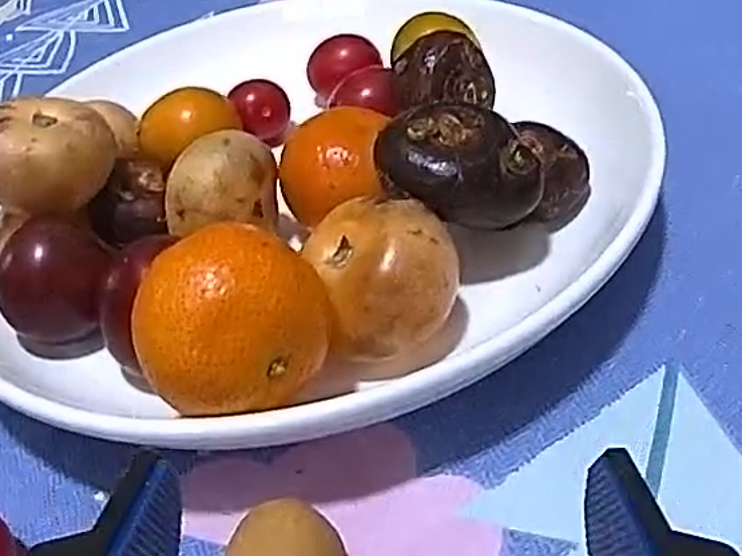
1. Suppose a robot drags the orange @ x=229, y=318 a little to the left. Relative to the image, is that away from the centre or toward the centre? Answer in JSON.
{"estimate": "away from the centre"}
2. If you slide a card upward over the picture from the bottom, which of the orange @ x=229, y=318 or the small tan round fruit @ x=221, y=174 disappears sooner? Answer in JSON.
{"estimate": "the orange"}
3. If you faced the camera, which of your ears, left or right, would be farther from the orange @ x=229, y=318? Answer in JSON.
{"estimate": "left"}
